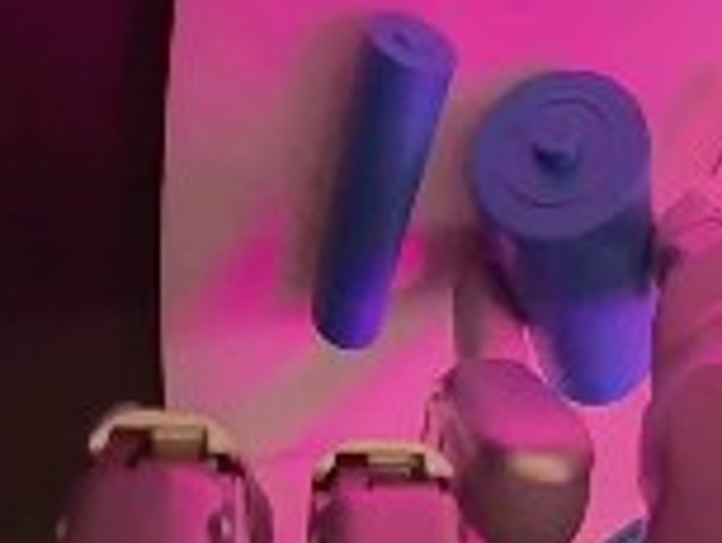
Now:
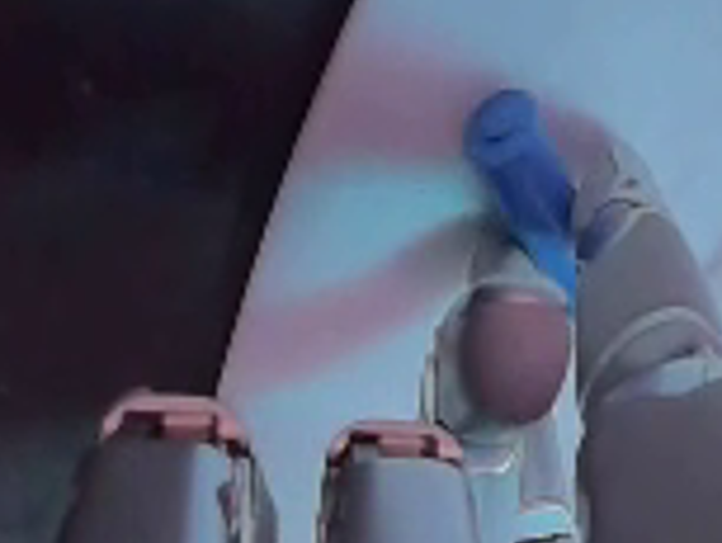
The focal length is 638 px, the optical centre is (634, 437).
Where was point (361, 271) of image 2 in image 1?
[268, 310]
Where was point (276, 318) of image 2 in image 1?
[199, 386]
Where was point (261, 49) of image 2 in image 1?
[97, 133]
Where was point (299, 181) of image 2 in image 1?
[176, 246]
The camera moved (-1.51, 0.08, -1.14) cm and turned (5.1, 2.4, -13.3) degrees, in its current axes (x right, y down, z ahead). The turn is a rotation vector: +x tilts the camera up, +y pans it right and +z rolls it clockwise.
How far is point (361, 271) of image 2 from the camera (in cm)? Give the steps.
In image 1: (268, 310)
Lens distortion: too large to triangulate
Depth: about 12.5 cm
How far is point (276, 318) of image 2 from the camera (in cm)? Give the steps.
In image 1: (199, 386)
Lens distortion: too large to triangulate
Depth: about 12.4 cm
